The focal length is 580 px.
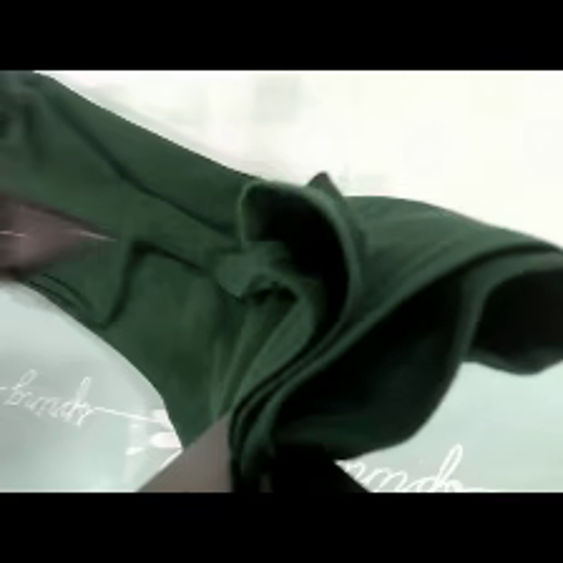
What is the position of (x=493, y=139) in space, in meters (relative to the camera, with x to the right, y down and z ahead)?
(0.173, -0.120, 0.400)

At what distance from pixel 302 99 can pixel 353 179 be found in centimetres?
7.8

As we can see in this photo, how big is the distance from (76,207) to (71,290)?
7.0 cm

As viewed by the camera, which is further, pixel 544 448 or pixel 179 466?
pixel 544 448

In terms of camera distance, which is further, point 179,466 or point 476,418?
point 476,418

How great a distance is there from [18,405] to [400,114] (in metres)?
0.411

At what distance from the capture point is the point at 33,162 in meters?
0.470

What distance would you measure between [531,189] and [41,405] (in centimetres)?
43.7

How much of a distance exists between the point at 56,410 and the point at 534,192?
42.6cm

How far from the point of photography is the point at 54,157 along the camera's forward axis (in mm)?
470

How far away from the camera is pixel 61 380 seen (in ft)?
1.714

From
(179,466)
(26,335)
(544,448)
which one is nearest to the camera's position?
(179,466)

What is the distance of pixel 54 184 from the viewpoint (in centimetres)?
46.9

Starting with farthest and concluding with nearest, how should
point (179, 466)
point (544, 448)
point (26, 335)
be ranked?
point (26, 335), point (544, 448), point (179, 466)

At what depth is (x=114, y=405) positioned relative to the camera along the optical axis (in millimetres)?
505

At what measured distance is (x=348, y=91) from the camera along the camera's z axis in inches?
17.30

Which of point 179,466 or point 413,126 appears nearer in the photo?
point 179,466

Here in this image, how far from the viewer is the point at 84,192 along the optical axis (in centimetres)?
46.7

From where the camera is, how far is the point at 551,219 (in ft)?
1.262

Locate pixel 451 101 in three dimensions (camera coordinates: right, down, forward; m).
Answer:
(0.147, -0.150, 0.411)

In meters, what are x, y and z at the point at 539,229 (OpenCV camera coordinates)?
(0.198, -0.056, 0.388)

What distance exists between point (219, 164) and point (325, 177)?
86 mm

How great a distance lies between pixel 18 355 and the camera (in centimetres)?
52.8
